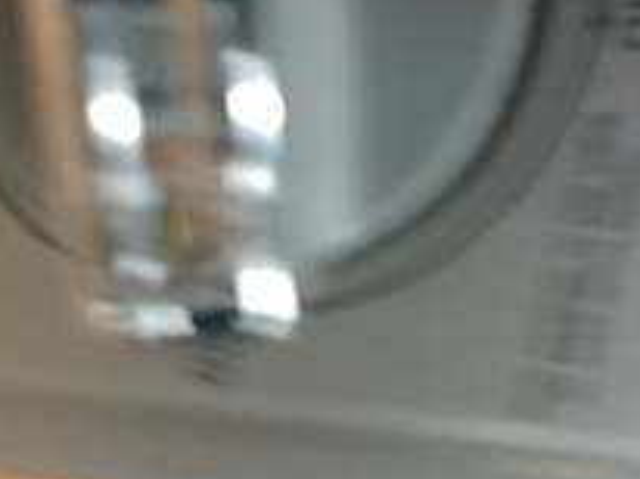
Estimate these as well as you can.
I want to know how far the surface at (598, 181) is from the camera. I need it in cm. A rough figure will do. Approx. 6 centimetres.
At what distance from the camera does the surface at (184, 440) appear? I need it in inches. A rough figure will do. Approx. 3 inches.
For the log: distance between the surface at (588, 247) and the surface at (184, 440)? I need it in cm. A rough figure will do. Approx. 3 centimetres.
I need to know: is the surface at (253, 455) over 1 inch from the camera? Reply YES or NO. YES.
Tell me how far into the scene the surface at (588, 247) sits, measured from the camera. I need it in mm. Approx. 62 millimetres.
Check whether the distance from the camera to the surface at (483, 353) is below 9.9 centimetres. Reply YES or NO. YES.
